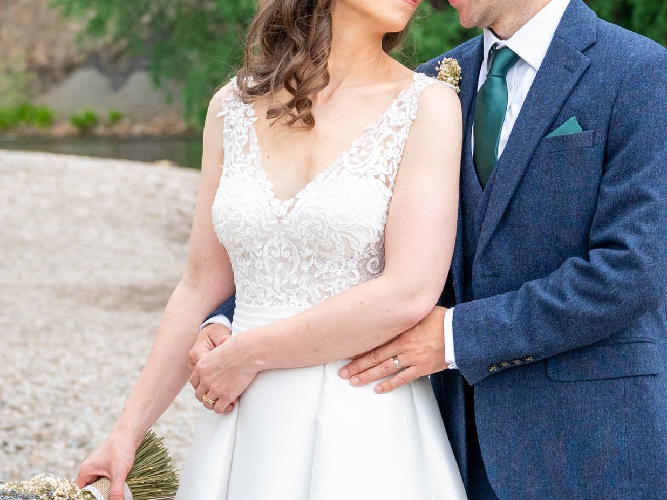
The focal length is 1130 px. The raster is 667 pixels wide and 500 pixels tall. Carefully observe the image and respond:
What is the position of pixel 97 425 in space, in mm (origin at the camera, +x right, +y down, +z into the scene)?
(-1236, 921, 6135)

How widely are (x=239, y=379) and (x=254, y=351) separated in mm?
74

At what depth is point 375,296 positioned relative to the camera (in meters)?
2.05

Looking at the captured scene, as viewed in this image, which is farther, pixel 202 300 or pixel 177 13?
pixel 177 13

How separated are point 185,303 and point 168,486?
38 centimetres

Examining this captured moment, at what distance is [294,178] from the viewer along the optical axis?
7.28 ft

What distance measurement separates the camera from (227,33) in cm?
2486

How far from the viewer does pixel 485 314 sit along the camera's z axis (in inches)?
80.2

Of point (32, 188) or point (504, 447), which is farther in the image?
point (32, 188)

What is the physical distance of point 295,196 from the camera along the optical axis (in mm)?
2188

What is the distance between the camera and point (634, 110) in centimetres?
204

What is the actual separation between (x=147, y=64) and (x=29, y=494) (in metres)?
31.0

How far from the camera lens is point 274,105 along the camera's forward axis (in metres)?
2.28

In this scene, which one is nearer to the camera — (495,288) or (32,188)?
(495,288)

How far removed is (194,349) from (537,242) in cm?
71

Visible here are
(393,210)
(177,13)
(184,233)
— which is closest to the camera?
(393,210)

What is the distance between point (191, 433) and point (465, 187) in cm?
422

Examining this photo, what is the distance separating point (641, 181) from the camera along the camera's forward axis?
198 cm

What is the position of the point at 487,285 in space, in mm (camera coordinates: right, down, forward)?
(295, 67, 2166)

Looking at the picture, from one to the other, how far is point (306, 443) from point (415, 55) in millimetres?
869

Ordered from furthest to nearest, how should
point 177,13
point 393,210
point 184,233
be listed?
point 177,13, point 184,233, point 393,210

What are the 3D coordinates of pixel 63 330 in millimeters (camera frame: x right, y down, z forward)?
(-2002, 594, 8659)

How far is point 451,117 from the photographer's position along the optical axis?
2175 millimetres
